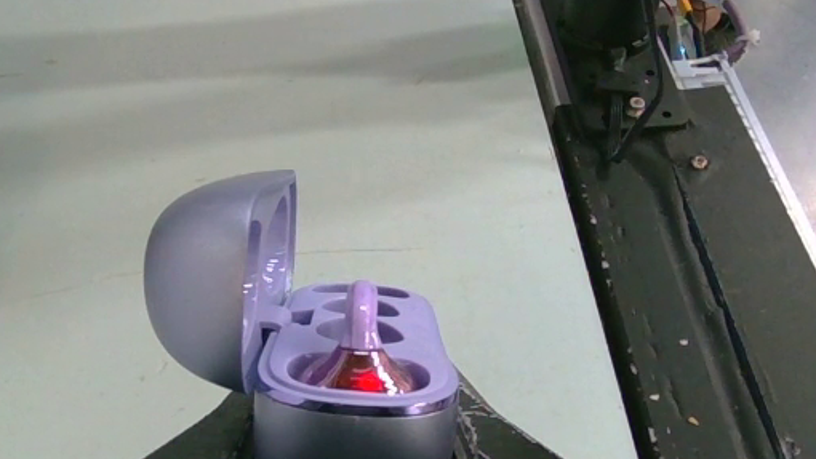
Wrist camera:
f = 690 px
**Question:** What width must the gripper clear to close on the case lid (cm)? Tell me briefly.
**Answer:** About 2.3 centimetres.

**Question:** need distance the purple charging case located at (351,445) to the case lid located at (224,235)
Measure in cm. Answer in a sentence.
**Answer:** I'd say 3.8 centimetres.

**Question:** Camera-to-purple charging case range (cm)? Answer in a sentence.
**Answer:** Its depth is about 8.5 centimetres.

